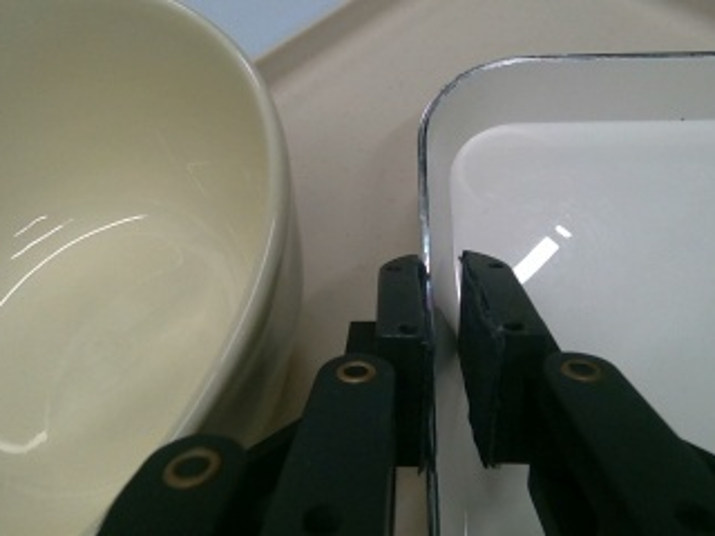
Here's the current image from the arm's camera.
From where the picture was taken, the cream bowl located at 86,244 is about 15.5 cm away.
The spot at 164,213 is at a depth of 15.2 cm.
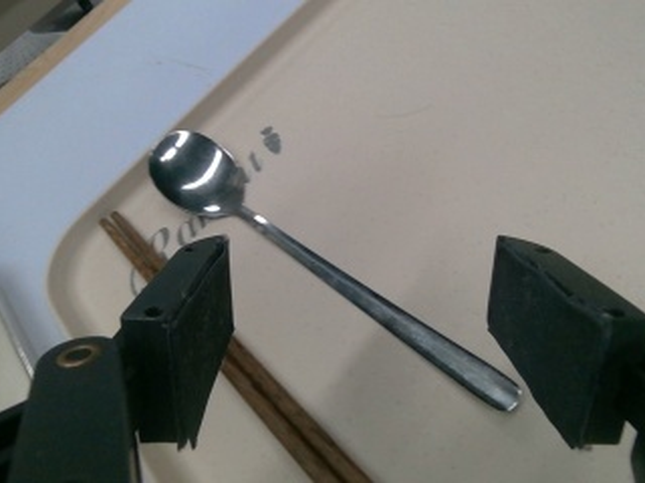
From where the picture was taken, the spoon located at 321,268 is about 17.2 cm away.
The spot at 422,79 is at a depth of 20.3 cm.
